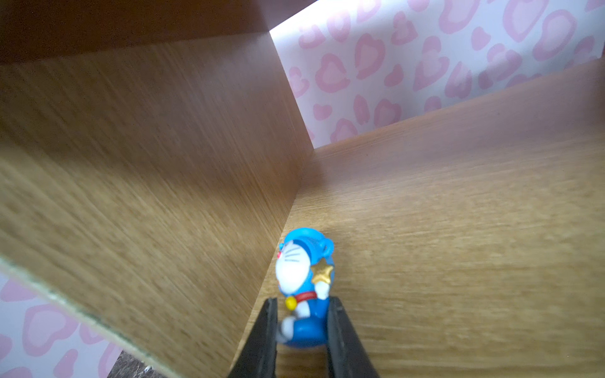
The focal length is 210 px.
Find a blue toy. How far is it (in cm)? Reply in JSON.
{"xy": [305, 263], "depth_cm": 9.5}
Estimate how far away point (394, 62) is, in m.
0.390
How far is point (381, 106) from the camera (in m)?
0.422
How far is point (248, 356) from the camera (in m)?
0.063
